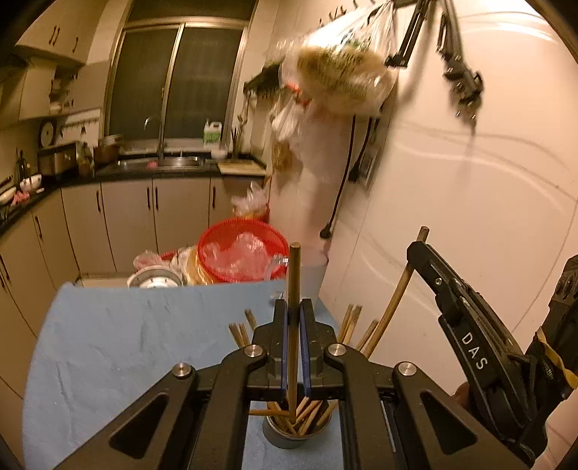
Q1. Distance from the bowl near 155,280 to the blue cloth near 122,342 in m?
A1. 0.50 metres

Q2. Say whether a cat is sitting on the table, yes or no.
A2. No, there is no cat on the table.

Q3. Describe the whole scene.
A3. A black robotic gripper holds an upright wooden stick above a container of similar sticks on a blue-grey tabletop. A red basin and some plastic bags sit near the far edge of the table, and another black robot arm reaches in from the right. Behind them is a kitchen with pale cabinets, a dark countertop, a sink and a window.

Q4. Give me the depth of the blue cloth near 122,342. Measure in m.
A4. 0.32 metres

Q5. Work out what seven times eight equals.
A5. Seven times eight equals fifty-six.

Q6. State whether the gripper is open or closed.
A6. Closed around a wooden stick

